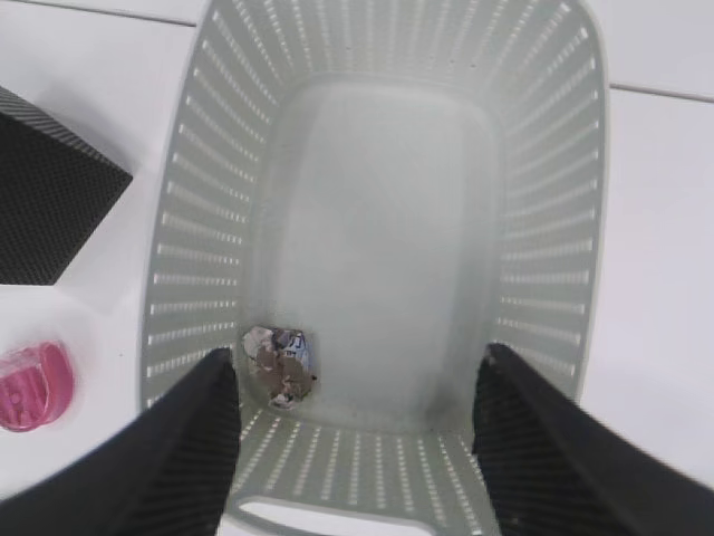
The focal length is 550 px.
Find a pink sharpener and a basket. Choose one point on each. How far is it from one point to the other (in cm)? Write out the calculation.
Pink sharpener: at (36, 374), depth ≈ 27.0 cm
Basket: at (383, 187), depth ≈ 28.6 cm
Difference in the image plane ≈ 19.4 cm
Depth difference = 28.6 − 27.0 = 1.6 cm
Distance = √(difference in the image plane² + depth difference²) = √(19.4² + 1.6²) = 19.5 cm
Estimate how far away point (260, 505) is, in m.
0.202
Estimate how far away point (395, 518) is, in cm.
19.8
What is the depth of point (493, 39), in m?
0.246
